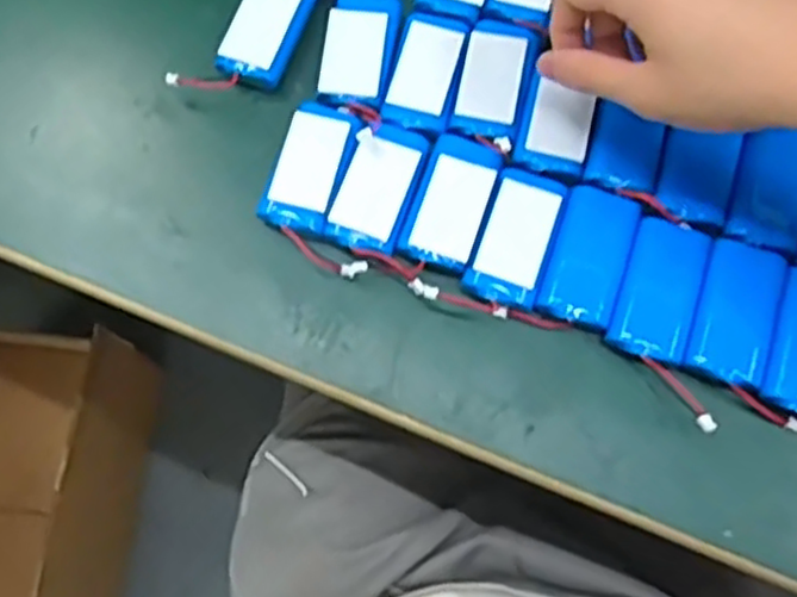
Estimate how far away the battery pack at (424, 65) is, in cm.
45.2
